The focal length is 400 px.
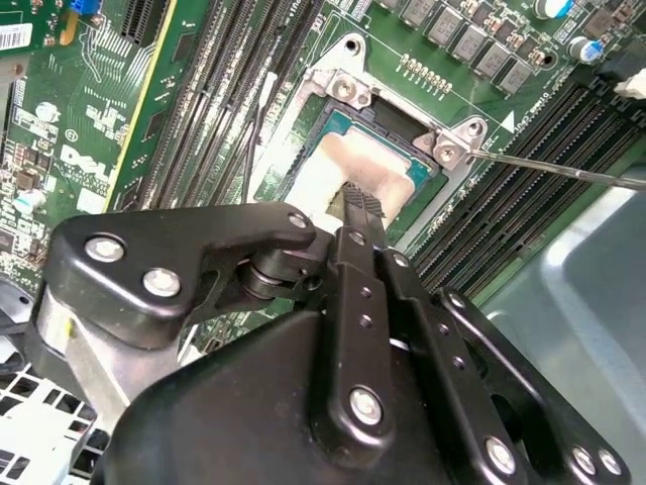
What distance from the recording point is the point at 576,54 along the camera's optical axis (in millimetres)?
134

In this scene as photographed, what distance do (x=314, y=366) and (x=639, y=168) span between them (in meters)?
0.161

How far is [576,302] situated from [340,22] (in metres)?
0.138

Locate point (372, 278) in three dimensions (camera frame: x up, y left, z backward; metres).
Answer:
(-0.009, -0.013, -0.101)

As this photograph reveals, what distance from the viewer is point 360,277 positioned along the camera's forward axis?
3.85 inches

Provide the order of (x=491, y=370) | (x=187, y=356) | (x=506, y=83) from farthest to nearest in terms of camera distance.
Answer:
(x=187, y=356), (x=506, y=83), (x=491, y=370)

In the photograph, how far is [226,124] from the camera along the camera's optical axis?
15.6 cm

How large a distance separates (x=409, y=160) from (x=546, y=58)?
5.8 cm

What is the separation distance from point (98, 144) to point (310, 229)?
11.1 cm

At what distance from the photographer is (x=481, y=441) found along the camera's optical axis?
6.6cm

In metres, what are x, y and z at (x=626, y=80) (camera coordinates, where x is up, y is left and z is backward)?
(0.051, -0.098, -0.127)

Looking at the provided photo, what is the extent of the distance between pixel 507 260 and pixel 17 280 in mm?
247

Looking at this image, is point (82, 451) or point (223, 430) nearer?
point (223, 430)

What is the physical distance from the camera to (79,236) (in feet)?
0.224

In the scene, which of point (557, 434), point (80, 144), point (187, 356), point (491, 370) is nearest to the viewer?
point (557, 434)

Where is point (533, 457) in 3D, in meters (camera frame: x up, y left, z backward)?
(-0.048, -0.047, -0.087)

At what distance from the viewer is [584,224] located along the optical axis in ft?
0.558

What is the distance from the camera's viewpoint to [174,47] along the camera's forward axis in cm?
12.4

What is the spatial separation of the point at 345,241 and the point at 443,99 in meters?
0.074

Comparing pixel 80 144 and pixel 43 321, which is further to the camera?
pixel 80 144

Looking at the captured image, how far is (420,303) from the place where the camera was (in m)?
0.101

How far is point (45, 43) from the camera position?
12.8cm

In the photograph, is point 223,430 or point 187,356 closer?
point 223,430
